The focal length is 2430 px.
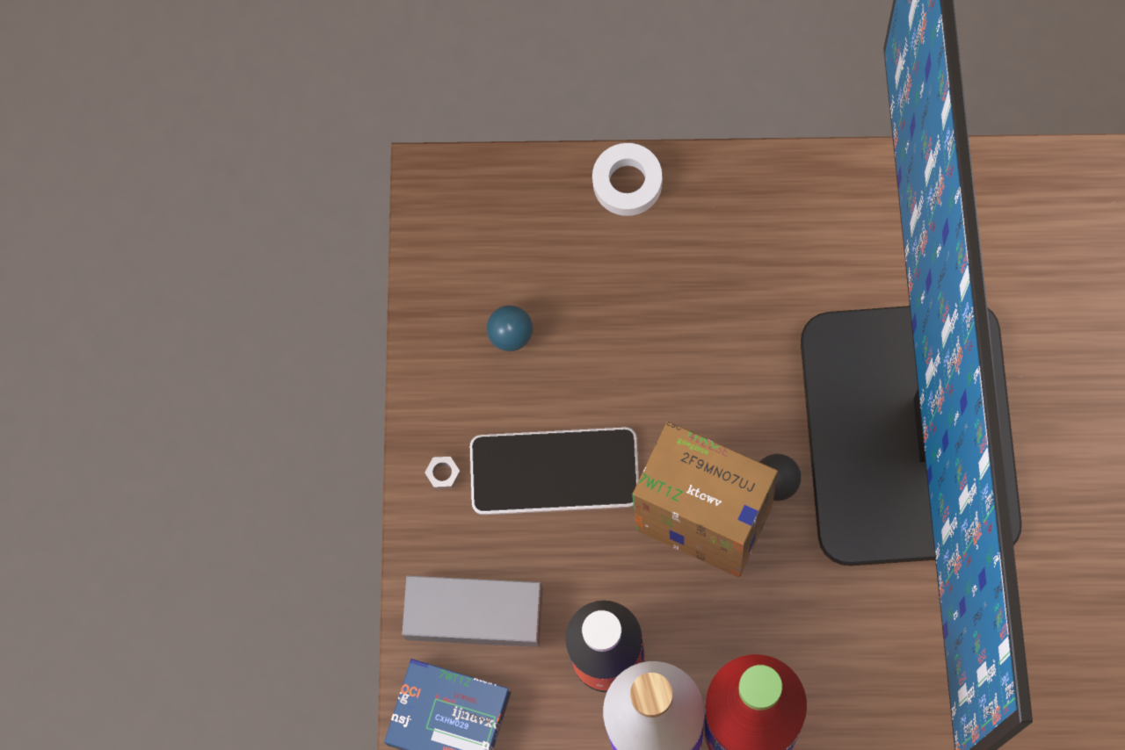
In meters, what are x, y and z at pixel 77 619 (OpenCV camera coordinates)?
(-0.581, 0.293, 2.914)

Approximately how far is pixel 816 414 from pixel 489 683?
1.177ft

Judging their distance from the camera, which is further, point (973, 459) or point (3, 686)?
point (3, 686)

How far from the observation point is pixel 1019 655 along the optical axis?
1515 mm

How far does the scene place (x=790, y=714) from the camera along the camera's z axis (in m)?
1.799

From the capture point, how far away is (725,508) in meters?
1.895

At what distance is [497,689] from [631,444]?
23.8 centimetres

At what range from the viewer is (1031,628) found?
79.44 inches

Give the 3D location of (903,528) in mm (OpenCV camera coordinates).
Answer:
(285, 128, 2034)

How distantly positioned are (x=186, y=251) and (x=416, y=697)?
1.156m

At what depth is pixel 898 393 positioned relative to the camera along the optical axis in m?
2.062

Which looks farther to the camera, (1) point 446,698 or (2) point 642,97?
(2) point 642,97

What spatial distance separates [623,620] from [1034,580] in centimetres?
36.6

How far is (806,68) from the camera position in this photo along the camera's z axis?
3.038 meters

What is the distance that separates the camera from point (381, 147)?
9.978 feet

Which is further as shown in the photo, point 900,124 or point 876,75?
point 876,75

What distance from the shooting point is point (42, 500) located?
2952 mm
